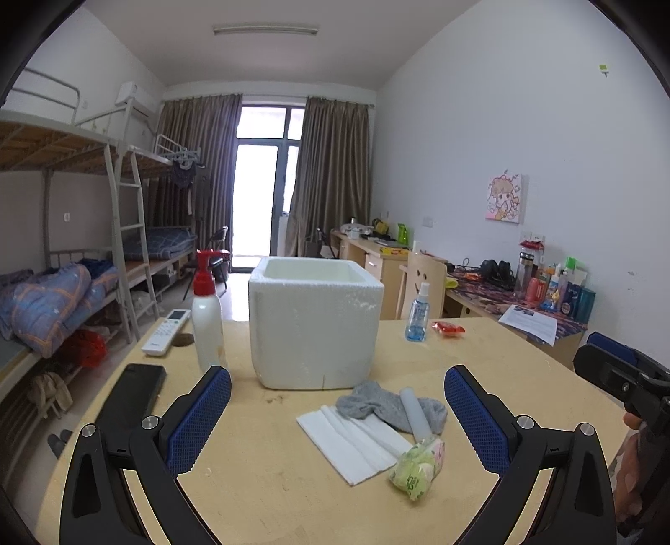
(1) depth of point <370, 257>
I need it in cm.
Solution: 201 cm or so.
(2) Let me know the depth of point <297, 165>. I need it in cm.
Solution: Around 334 cm.
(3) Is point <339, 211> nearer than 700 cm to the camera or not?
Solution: yes
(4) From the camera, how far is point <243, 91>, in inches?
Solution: Point <243, 91> sits about 110 in away.
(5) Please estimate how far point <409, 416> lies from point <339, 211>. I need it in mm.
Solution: Around 3599 mm.
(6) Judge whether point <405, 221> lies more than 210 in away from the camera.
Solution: no
